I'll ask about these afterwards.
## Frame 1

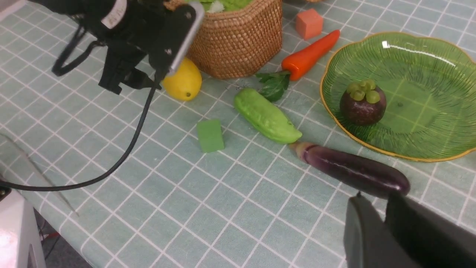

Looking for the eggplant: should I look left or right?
right
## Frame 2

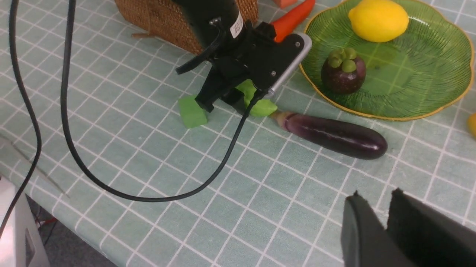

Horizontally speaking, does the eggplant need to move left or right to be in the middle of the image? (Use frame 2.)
left
